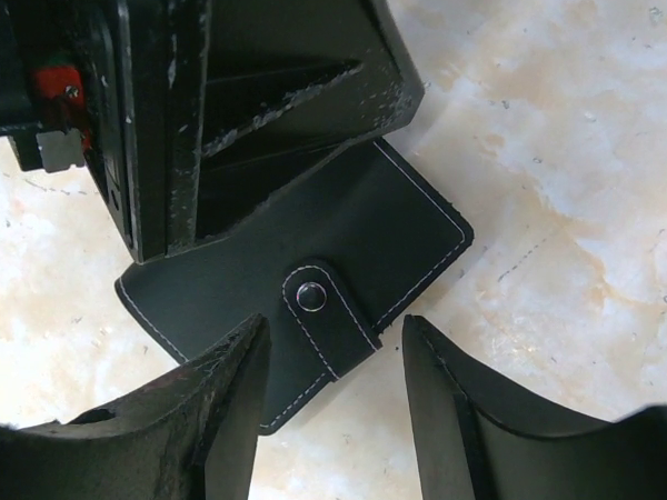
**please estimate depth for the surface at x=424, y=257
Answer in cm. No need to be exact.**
Somewhere near 16 cm.

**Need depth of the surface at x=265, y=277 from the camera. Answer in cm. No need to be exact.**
It's roughly 16 cm from the lens.

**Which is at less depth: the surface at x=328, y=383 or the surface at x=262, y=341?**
Looks like the surface at x=262, y=341.

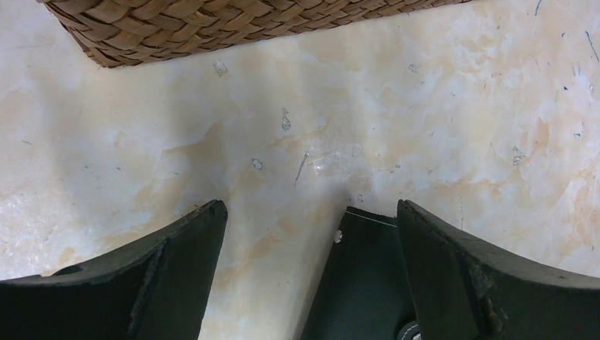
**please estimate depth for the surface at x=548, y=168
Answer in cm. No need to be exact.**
Somewhere near 20 cm.

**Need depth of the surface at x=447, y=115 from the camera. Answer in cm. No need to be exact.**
It's roughly 18 cm from the lens.

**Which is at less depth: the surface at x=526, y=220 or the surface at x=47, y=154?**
Looks like the surface at x=47, y=154.

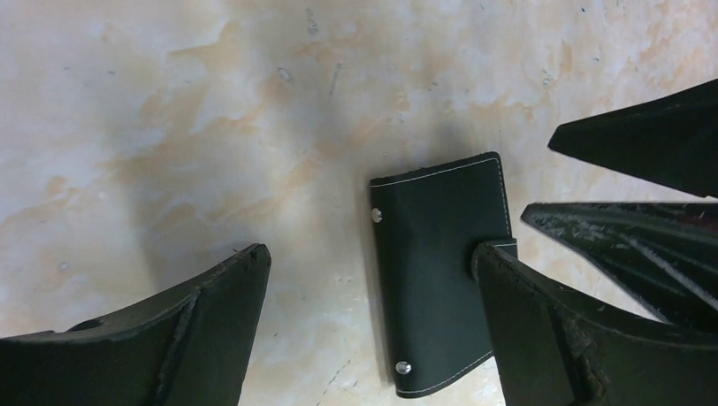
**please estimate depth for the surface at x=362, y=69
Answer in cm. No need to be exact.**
Somewhere near 17 cm.

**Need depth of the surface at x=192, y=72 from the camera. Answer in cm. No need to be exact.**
It's roughly 14 cm from the lens.

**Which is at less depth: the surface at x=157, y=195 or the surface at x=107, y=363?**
Looks like the surface at x=107, y=363.

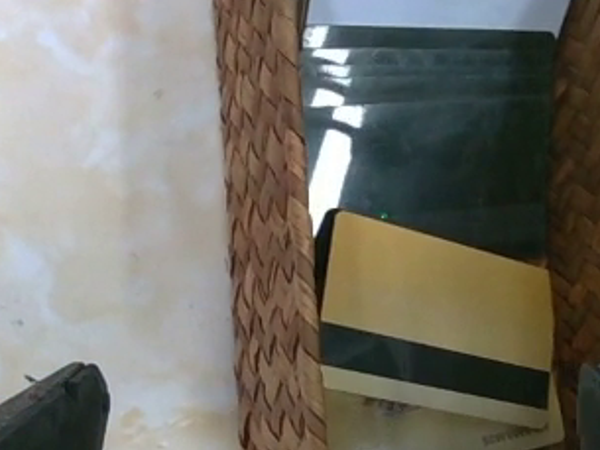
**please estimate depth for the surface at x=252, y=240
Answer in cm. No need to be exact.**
Somewhere near 23 cm.

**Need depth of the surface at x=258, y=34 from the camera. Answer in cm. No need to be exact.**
It's roughly 22 cm from the lens.

